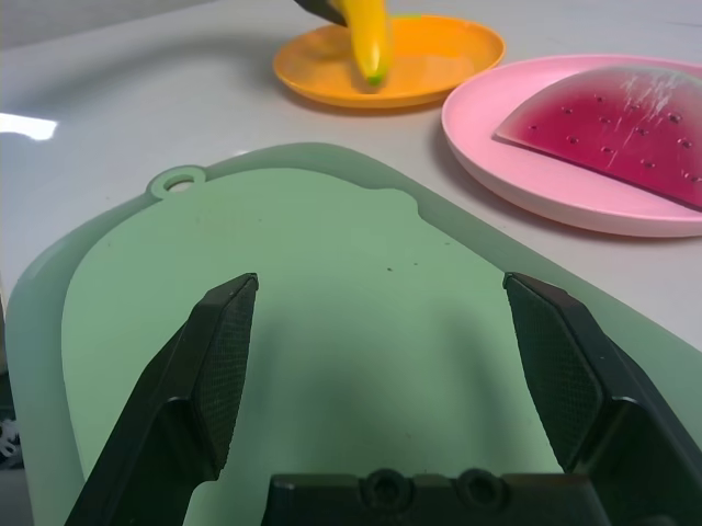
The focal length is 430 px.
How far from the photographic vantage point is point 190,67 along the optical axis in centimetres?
42.9

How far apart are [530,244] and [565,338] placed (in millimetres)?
140

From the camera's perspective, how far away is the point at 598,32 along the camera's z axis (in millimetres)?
397

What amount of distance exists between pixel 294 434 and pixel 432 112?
0.260m

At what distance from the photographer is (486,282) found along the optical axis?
20.4 centimetres

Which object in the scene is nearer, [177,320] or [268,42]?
[177,320]

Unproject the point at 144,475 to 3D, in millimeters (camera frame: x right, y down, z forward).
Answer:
(-32, 34, 69)

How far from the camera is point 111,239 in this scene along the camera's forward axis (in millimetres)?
243

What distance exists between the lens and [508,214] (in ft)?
0.782

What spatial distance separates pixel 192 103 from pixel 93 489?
0.362m

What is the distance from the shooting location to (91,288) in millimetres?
219

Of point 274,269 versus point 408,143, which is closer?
point 274,269

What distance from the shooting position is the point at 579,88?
26.0cm

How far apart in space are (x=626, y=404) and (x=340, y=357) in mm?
120

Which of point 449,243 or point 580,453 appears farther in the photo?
point 449,243

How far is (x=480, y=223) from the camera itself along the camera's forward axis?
23.4 centimetres

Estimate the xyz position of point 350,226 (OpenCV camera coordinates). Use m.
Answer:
(0.003, -0.020, 0.240)

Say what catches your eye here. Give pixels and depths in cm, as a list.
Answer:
- banana [366,37]: 32.7 cm
- watermelon [615,115]: 24.5 cm
